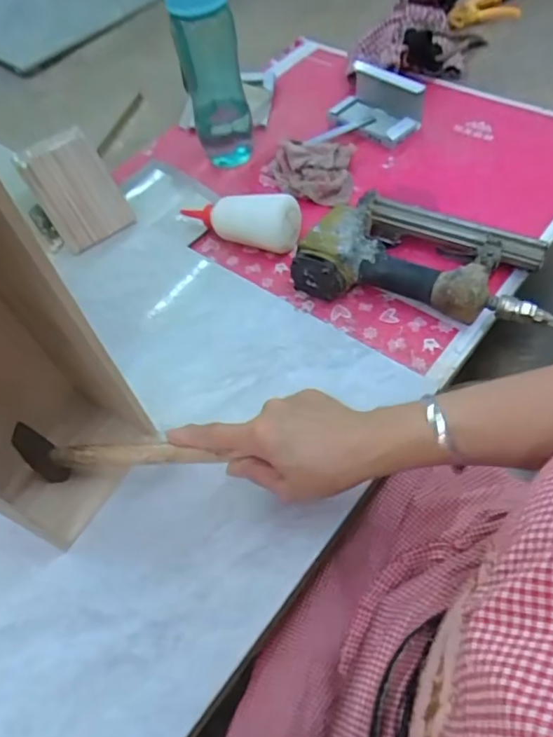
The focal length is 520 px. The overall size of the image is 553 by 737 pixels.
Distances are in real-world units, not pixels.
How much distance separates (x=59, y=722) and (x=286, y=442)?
24.9cm

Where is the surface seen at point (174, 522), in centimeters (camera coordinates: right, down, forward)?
(-8.4, 12.8, 43.9)

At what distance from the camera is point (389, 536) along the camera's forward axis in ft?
1.641

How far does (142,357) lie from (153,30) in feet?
2.310

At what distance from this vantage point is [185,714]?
0.365m

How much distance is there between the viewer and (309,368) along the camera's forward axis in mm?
514

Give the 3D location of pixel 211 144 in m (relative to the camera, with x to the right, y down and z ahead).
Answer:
(-0.093, -0.321, 0.750)

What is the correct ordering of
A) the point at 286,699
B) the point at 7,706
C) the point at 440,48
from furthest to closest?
the point at 440,48
the point at 286,699
the point at 7,706

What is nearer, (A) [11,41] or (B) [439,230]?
(B) [439,230]

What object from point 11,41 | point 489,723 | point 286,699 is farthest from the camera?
point 11,41

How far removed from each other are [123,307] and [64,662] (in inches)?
13.45

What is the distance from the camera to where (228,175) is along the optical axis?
29.13 inches

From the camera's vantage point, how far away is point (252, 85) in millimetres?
845

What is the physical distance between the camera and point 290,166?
70.5 centimetres

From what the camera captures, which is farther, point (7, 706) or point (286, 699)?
point (286, 699)

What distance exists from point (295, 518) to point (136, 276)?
13.41 inches

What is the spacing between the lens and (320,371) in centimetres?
51.1

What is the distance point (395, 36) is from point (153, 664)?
93.1 cm

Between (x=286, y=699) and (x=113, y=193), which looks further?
(x=113, y=193)

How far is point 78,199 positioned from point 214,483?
390mm

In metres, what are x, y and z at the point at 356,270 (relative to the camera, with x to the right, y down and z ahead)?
(0.084, -0.103, 0.545)

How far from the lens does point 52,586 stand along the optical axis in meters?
0.422

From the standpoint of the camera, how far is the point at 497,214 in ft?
2.401
